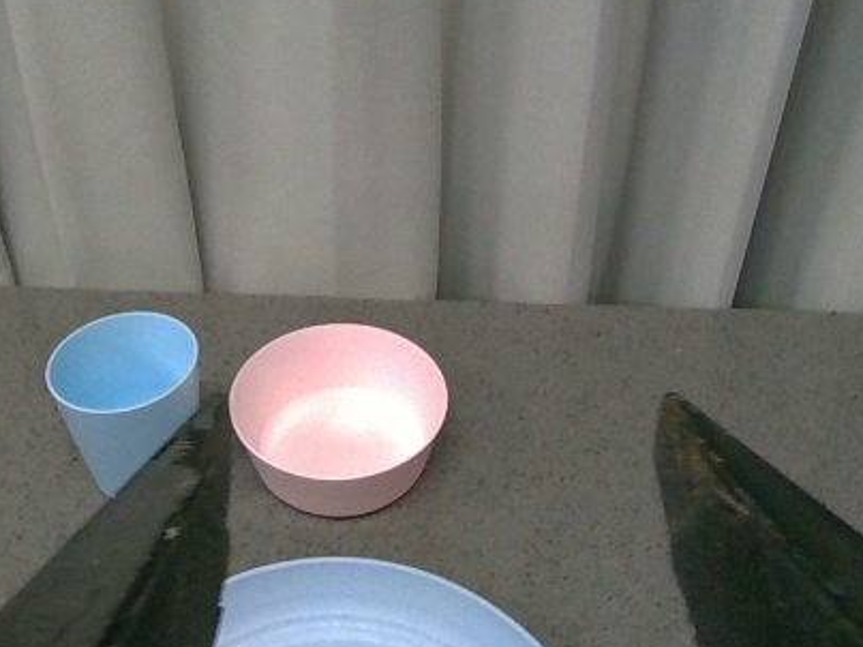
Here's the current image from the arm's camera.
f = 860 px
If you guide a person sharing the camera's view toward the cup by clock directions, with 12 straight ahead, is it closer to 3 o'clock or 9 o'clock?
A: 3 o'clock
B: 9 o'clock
B

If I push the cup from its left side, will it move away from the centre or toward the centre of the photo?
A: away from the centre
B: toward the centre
B

